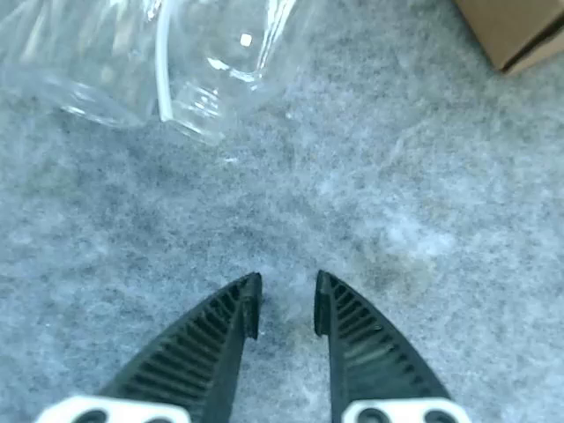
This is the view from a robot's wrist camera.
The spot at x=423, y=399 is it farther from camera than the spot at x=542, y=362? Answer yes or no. No
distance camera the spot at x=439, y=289 5.3 inches or so.
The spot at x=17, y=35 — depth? Around 5.8 inches.
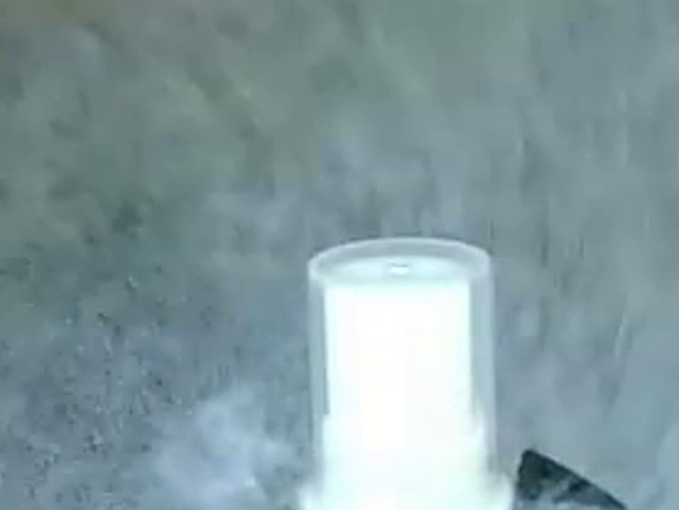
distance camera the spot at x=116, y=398 9.5 inches or so.
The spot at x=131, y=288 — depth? Around 9.5 inches.
